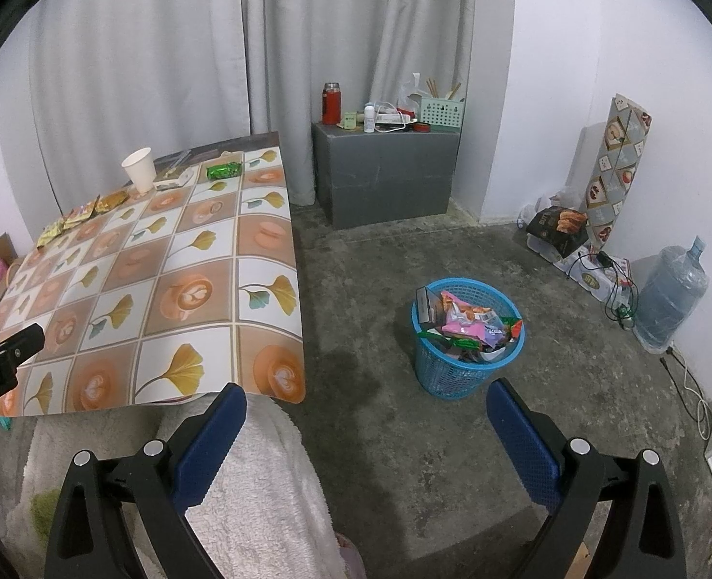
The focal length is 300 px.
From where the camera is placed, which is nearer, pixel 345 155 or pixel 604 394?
pixel 604 394

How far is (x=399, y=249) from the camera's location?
1123 millimetres

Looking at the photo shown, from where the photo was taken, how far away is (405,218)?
1.285m

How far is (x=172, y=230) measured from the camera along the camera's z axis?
371 mm

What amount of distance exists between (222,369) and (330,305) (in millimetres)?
703

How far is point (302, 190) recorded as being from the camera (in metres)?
1.316

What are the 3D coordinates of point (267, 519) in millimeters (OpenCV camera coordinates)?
(-80, 198, 193)

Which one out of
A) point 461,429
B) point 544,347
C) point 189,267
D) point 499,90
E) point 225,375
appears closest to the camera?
point 225,375

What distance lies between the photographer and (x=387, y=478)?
540 mm

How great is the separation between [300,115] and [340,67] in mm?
294

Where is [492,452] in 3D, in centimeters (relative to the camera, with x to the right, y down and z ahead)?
(31.6, 37.7, 56.3)

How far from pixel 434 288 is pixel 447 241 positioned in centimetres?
58.3

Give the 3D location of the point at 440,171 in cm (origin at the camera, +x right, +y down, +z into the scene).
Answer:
(35.4, -50.4, 116.5)

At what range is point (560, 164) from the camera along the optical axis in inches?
44.92

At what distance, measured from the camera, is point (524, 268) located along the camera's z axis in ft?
3.440

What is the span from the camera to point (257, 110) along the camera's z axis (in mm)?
949

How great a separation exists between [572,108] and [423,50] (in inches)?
29.37

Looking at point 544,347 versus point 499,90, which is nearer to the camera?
point 544,347

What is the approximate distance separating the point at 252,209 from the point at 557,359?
0.892m

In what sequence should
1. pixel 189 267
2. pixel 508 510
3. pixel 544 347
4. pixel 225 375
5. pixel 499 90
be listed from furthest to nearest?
pixel 499 90
pixel 544 347
pixel 508 510
pixel 189 267
pixel 225 375

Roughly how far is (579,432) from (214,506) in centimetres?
83.6

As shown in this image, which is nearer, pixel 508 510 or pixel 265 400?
pixel 265 400

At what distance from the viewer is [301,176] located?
1264 mm
